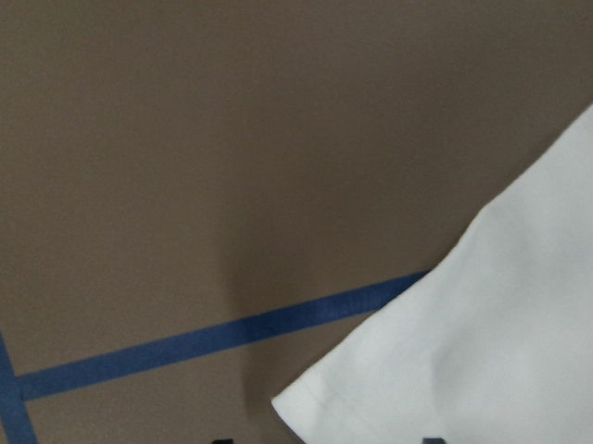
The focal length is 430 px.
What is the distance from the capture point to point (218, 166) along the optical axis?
153 mm

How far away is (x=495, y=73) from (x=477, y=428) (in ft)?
0.447

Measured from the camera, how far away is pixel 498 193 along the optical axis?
162mm

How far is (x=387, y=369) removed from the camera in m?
0.164

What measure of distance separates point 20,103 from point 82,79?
0.074 feet

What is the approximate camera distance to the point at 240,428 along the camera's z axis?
0.532ft

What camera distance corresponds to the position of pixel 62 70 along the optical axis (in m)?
0.146

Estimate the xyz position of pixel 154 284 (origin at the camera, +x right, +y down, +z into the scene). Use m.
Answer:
(-0.051, 0.022, 0.155)

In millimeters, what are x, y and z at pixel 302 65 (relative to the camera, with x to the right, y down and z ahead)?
(2, -56, 152)

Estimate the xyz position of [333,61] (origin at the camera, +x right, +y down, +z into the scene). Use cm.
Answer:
(1.3, -5.8, 15.3)

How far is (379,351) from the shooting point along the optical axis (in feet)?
0.533

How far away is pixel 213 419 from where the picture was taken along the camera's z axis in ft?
0.528

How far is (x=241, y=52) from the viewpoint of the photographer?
0.150 metres

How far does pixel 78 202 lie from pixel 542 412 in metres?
0.193

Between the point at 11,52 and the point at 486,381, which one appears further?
the point at 486,381

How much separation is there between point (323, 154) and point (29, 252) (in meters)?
0.109

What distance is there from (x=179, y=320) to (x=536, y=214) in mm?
139

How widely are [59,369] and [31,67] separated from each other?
106 millimetres

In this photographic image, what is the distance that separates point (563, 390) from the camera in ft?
0.558
